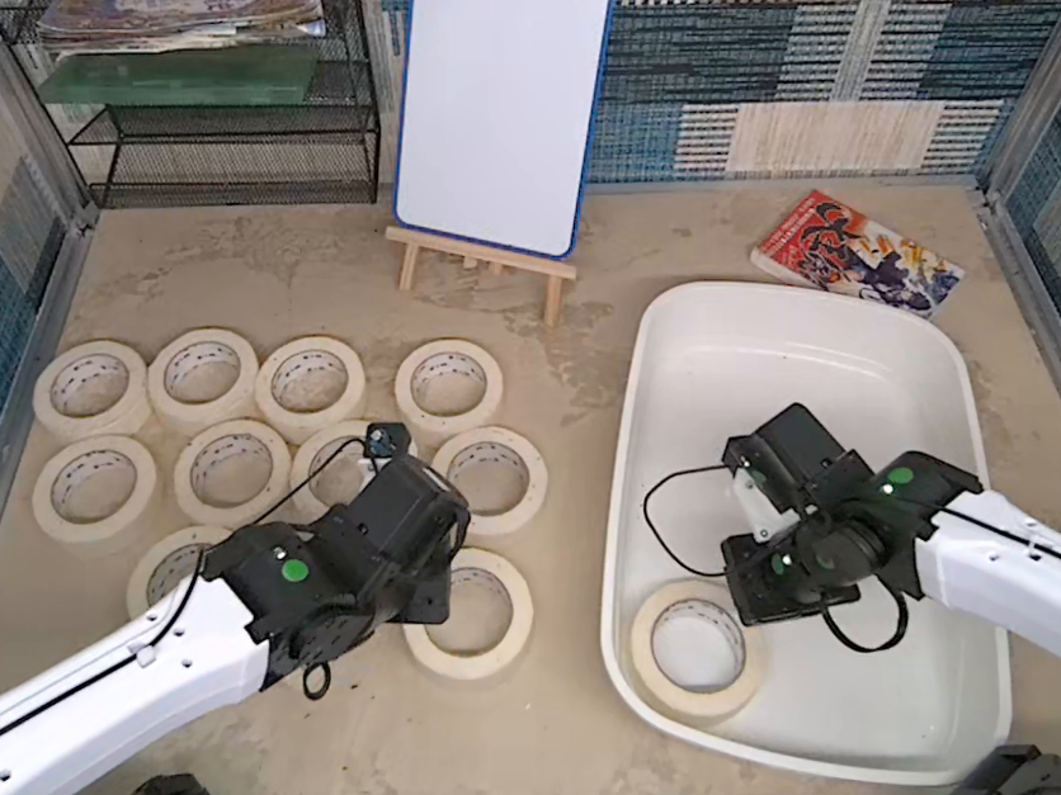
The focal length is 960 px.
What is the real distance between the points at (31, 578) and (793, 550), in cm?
70.2
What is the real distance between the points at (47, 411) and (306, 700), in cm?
52.5
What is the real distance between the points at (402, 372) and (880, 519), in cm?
55.3
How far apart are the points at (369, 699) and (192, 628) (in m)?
0.381
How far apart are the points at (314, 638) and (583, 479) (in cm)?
44.2
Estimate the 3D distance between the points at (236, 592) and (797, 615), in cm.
44.2
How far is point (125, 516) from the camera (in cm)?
92.6
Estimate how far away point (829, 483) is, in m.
0.668
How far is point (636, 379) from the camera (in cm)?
94.6
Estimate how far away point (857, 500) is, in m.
0.615
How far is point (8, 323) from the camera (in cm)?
111.3
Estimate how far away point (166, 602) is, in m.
0.526
